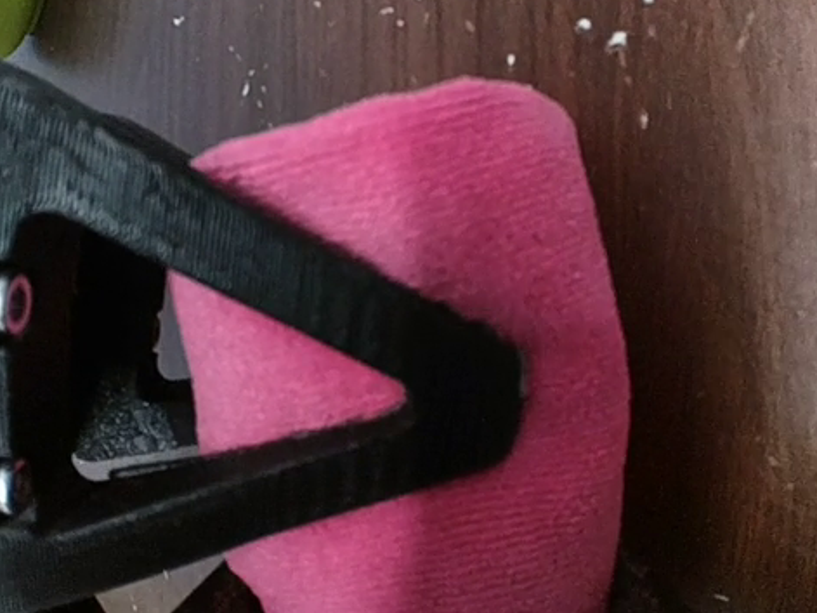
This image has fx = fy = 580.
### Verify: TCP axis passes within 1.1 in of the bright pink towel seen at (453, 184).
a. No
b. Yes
a.

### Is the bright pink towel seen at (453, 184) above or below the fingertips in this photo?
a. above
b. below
a.

